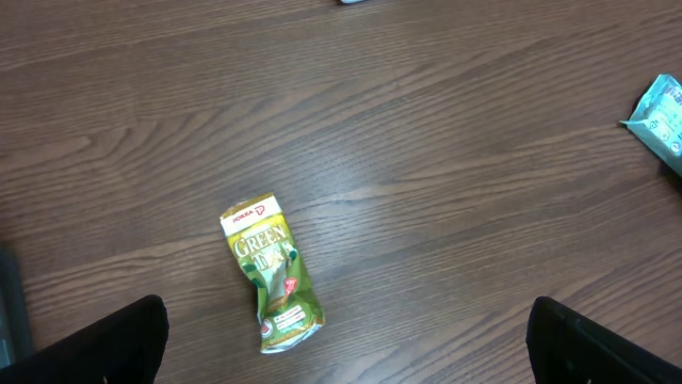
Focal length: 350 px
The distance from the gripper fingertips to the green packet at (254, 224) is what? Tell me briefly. I'd put it at 22.2 cm.
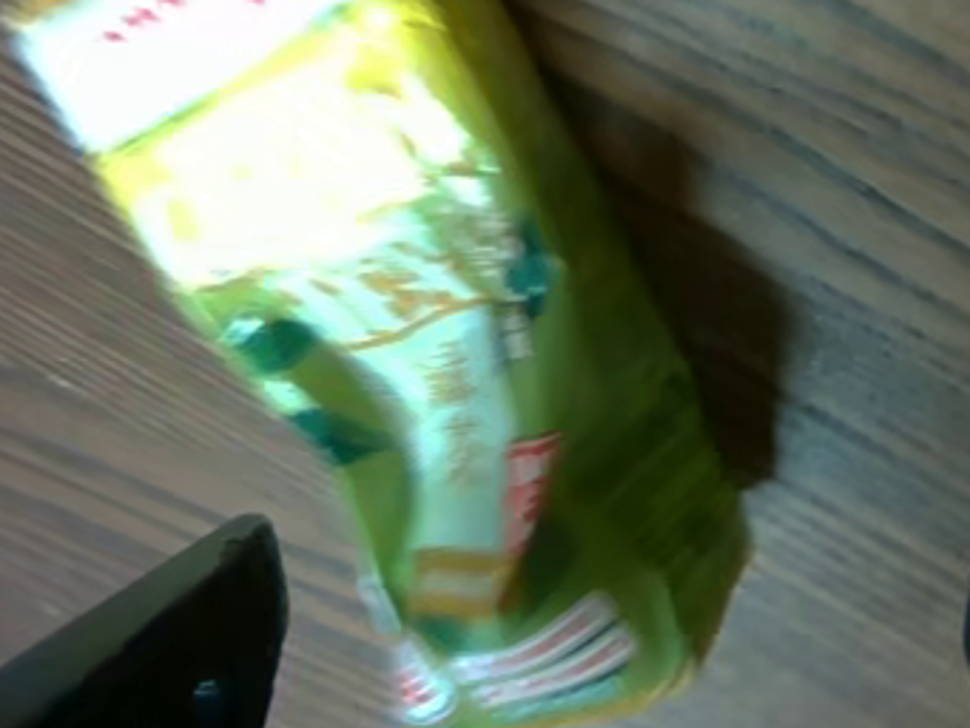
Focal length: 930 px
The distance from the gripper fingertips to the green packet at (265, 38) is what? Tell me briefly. I'd put it at 6.9 cm.
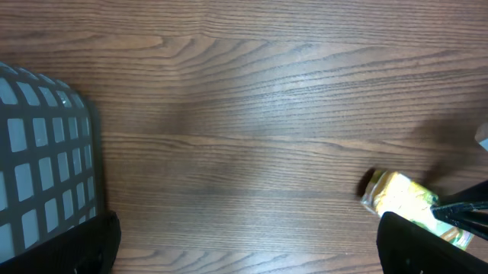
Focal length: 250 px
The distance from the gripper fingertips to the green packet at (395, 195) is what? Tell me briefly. I'd put it at 26.7 cm.
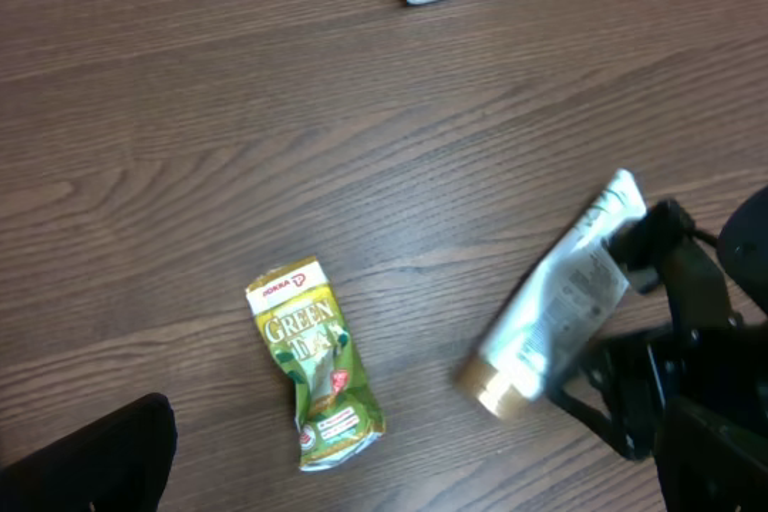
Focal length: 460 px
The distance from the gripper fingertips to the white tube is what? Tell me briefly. I'd put it at 28.2 cm.
